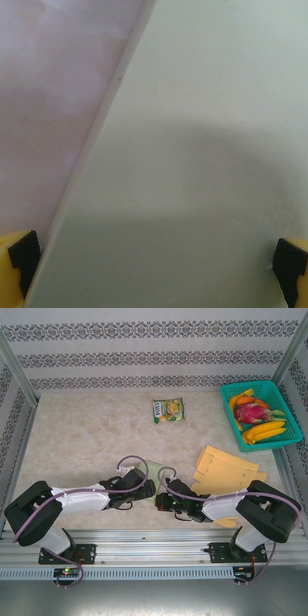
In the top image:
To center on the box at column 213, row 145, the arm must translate right.
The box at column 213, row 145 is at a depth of 105 millimetres.
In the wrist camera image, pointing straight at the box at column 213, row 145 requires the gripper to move up.
